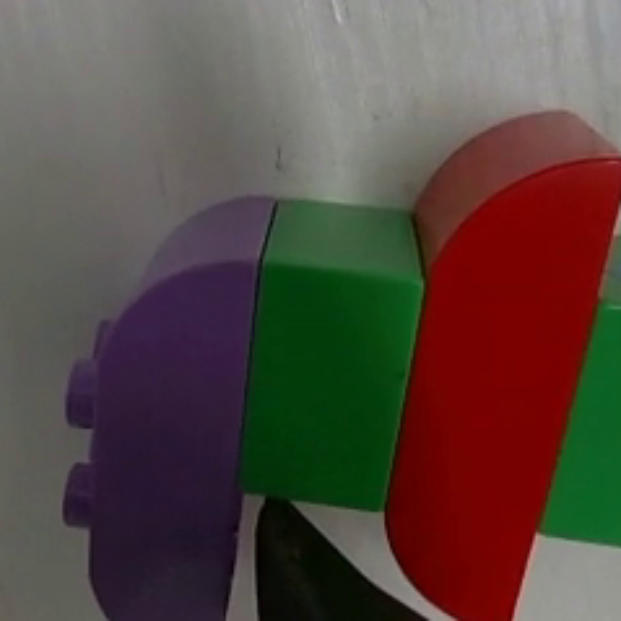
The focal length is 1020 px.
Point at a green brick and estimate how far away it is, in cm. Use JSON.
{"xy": [344, 281], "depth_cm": 12.0}
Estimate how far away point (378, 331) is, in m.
0.122
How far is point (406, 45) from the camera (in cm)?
13.6
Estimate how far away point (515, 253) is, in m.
0.114
